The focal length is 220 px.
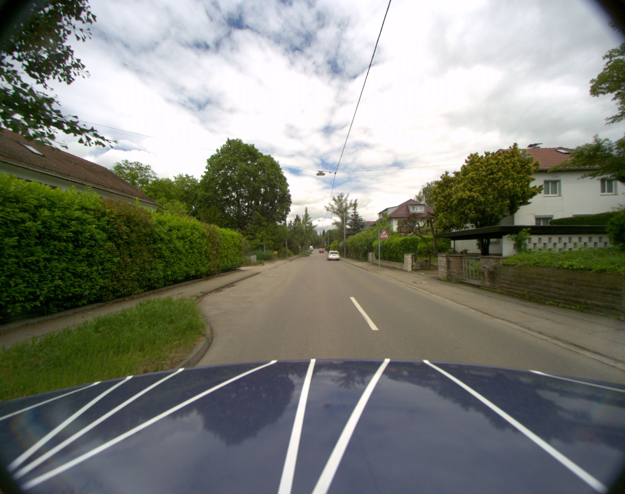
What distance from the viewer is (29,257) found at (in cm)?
450

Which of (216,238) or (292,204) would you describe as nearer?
(216,238)

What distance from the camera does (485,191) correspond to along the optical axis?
13.7m

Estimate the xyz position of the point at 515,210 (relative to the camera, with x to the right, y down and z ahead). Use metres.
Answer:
(12.94, -2.52, 14.10)

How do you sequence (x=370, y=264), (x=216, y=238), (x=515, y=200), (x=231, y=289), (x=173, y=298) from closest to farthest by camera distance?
(x=173, y=298)
(x=231, y=289)
(x=216, y=238)
(x=515, y=200)
(x=370, y=264)

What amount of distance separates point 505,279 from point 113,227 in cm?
1180

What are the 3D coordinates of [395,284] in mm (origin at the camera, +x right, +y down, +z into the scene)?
(3990, 1709, 10705)

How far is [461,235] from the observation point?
12803 millimetres

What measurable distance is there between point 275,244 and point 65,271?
100 feet

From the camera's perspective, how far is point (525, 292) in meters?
6.25

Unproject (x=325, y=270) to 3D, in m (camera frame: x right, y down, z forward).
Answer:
(0.95, 1.68, 17.84)

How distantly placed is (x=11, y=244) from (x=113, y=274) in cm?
226

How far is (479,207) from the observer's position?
45.0 ft

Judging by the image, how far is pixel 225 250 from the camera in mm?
13898

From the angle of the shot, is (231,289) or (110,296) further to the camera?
(231,289)

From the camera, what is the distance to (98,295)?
6.01 meters

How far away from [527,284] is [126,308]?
1149 cm

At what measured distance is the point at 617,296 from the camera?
434 centimetres

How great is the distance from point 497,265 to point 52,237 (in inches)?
486

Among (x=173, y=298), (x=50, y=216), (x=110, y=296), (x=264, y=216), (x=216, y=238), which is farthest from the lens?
(x=264, y=216)

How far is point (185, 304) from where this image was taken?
20.1ft

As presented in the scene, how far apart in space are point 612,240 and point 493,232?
4411 mm
